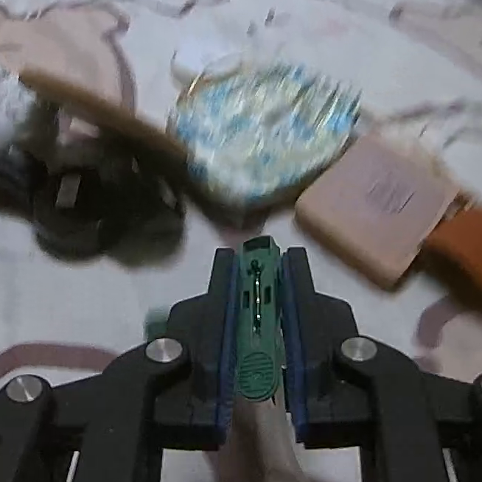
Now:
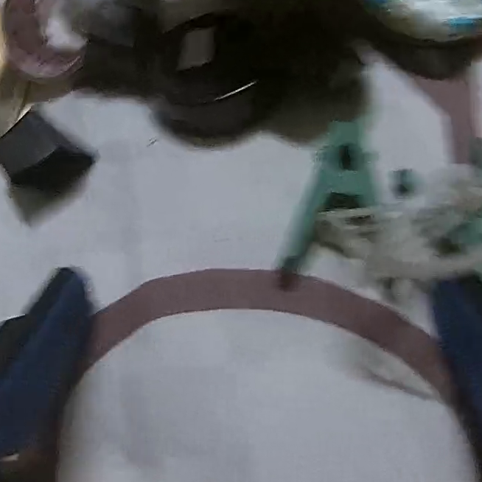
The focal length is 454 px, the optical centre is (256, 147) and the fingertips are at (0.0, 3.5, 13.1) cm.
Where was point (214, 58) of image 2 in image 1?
[76, 204]
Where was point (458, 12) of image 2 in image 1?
[255, 188]
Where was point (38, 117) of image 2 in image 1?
out of view
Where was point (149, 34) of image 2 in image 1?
[38, 175]
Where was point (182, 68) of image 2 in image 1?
[55, 205]
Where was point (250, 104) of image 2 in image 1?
[97, 239]
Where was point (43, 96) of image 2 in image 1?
out of view
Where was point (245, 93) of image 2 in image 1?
[95, 230]
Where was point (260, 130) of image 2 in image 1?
[103, 256]
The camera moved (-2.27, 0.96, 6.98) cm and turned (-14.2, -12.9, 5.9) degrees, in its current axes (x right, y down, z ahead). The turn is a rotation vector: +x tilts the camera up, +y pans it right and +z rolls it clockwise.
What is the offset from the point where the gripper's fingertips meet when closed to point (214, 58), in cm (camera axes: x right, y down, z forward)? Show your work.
Same point in image 1: (76, 204)
Lens distortion: too large to triangulate
Depth: about 15.2 cm
Right of the camera = (x - centre x) * depth / focal length = (214 - 256) * 15.2 / 454 = -1.4 cm
Down from the camera = (y - centre y) * depth / focal length = (58 - 147) * 15.2 / 454 = -3.0 cm
Offset = (right, down, depth) - fingertips = (-1.4, -3.0, 15.2) - (0.0, 3.5, 13.1) = (-1.4, -6.5, 2.1) cm
Is that point where the fingertips would close? no
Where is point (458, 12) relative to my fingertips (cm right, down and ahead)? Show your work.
Same point in image 1: (255, 188)
Lens distortion: too large to triangulate
Depth: about 14.0 cm
Right of the camera: about 6.9 cm
Down from the camera: about -4.6 cm
Offset = (right, down, depth) - fingertips = (6.9, -4.6, 14.0) - (0.0, 3.5, 13.1) = (6.9, -8.1, 0.9) cm
Is that point where the fingertips would close? no
